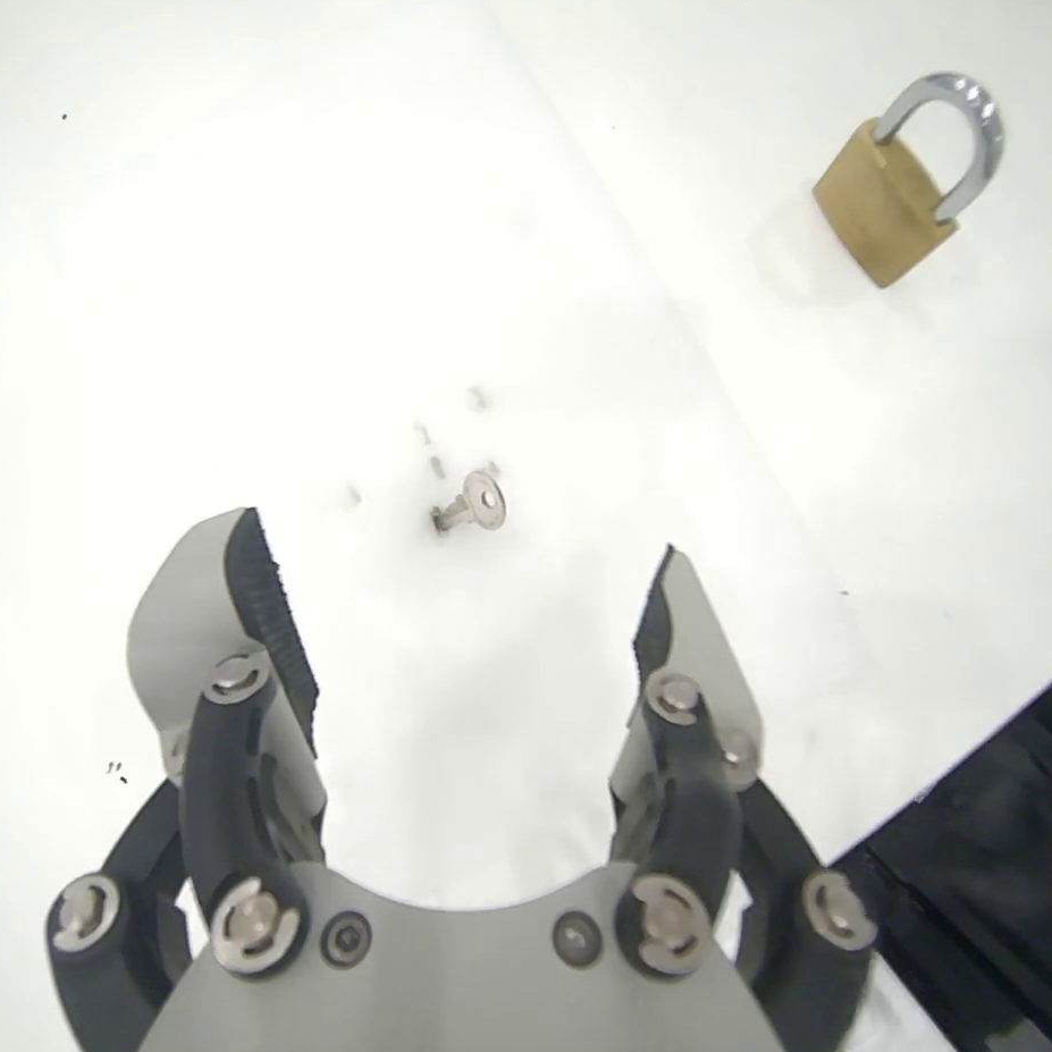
**length the padlock near 880,200 please
Use millimetres. Reply in plain English.**
Maybe 59 mm.

**Work out how far the padlock near 880,200 is from the camera's viewpoint. Use millimetres. Reply in plain English.**
Estimated at 170 mm.

